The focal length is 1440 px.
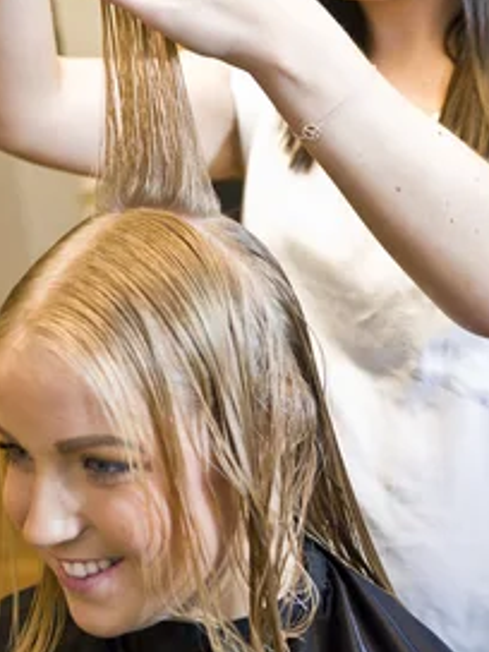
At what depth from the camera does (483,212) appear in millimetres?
945

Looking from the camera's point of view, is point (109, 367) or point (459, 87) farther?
point (459, 87)

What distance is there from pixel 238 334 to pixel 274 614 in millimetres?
213

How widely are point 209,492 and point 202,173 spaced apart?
242mm

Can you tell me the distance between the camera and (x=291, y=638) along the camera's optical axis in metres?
1.14

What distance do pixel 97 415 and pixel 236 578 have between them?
0.19 meters

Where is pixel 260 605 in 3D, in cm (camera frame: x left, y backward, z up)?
(-1, -110, -21)

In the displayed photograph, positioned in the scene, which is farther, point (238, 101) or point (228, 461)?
point (238, 101)

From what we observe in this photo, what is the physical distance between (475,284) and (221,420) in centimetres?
22

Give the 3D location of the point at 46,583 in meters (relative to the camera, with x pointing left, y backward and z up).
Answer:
(0.17, -1.26, -0.22)

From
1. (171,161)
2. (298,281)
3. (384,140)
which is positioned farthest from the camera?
(298,281)

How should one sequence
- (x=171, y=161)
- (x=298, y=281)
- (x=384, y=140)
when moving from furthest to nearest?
(x=298, y=281) > (x=171, y=161) > (x=384, y=140)

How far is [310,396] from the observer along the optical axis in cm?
112

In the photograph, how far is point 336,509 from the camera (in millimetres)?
1187

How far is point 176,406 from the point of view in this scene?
1039mm

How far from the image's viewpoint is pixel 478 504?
124 cm

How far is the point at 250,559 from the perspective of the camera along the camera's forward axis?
3.59 ft

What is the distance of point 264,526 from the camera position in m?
1.08

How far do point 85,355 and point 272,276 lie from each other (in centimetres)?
16

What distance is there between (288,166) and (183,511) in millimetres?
374

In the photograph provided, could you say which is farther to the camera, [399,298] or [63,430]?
[399,298]

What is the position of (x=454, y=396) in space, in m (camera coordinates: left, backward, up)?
(-0.18, -1.22, -0.06)

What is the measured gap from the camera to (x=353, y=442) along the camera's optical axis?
1.26 m
